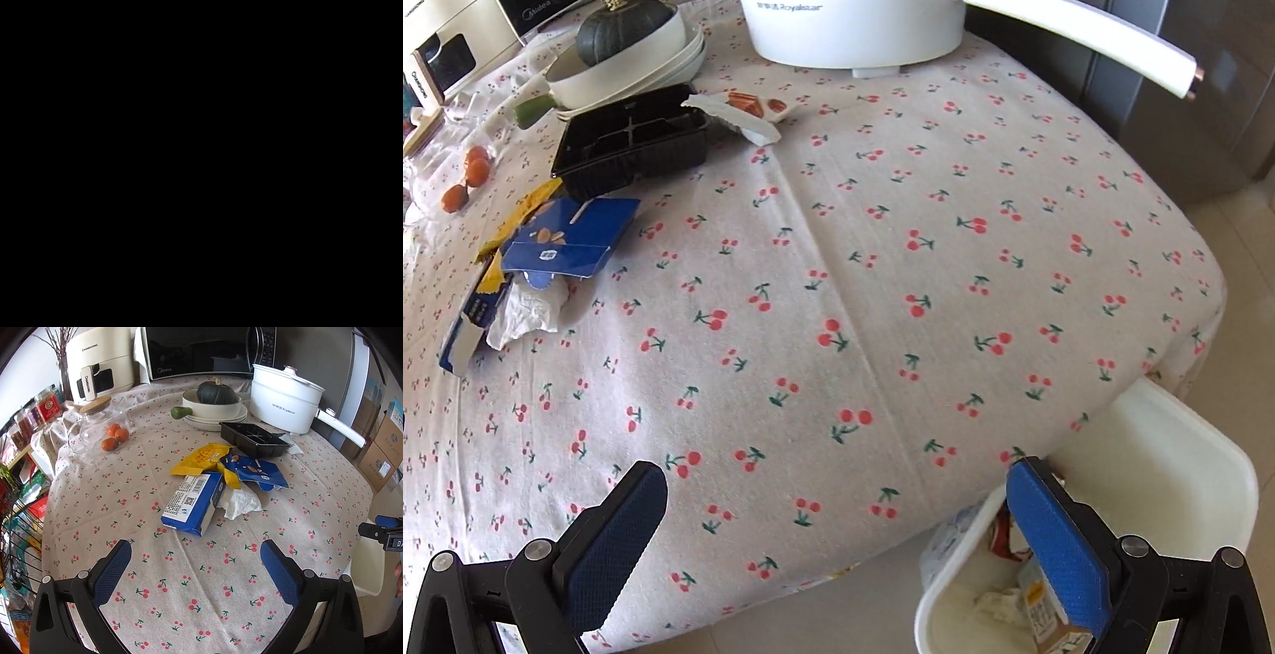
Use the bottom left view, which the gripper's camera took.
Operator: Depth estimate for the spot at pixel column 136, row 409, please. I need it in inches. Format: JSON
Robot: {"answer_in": 15.2}
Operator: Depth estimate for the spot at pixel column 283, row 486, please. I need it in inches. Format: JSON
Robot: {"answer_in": 8.2}
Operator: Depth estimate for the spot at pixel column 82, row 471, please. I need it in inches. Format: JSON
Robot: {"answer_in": 11.2}
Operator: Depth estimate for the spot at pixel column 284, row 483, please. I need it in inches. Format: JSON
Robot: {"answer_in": 8.5}
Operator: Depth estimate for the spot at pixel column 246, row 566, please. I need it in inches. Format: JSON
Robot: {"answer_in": 6.9}
